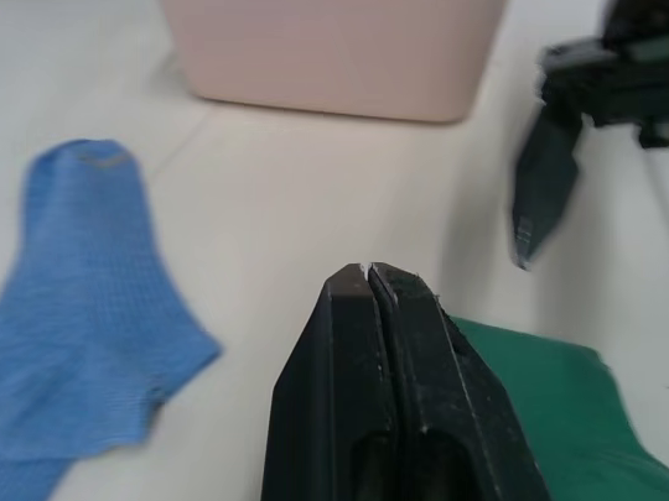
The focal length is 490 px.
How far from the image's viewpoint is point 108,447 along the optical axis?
197 mm

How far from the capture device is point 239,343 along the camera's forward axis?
0.232 meters

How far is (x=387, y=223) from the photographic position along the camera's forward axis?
0.932 feet

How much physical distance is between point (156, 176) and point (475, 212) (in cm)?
20.6

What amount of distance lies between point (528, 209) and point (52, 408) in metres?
0.204

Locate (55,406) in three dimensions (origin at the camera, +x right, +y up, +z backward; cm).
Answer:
(-11.8, -6.6, -20.8)

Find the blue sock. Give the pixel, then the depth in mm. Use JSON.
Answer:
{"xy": [65, 308], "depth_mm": 242}

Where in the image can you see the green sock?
(571, 432)

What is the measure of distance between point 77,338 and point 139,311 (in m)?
0.030

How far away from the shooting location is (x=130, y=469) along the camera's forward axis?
194 millimetres

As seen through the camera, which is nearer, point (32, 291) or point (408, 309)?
point (408, 309)

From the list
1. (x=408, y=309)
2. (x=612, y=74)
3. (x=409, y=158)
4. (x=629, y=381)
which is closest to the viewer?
(x=408, y=309)

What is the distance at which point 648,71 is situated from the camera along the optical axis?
0.507 ft

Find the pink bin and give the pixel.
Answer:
[336, 40]

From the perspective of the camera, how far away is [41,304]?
0.244 meters

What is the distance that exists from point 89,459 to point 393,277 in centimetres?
17.6

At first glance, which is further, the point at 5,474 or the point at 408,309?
the point at 5,474

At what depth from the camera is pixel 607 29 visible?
0.158m

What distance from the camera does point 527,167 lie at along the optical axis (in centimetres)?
16.9

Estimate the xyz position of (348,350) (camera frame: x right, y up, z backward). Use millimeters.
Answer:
(2, -13, -67)
